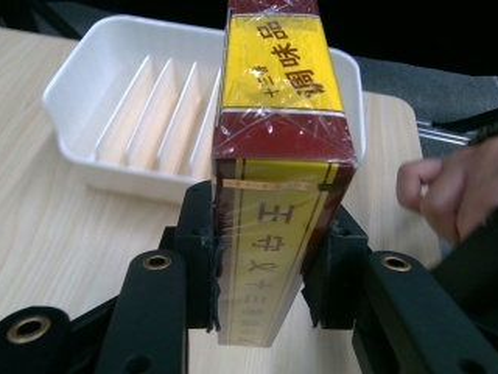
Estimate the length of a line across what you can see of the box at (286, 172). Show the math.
Real size ≈ 2.5 cm
Opposite edges: (213, 172), (354, 172)
Size in the image = 354 − 213 = 141 px
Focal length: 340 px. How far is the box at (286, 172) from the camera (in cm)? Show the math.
Depth = focal length × real size ÷ size in the image = 340 × 2.5 ÷ 141 = 6.0 cm
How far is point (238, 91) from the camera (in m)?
0.069
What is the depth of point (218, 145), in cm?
6.1
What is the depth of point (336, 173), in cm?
6.1
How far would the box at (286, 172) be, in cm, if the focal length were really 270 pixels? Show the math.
Depth = focal length × real size ÷ size in the image = 270 × 2.5 ÷ 141 = 4.8 cm
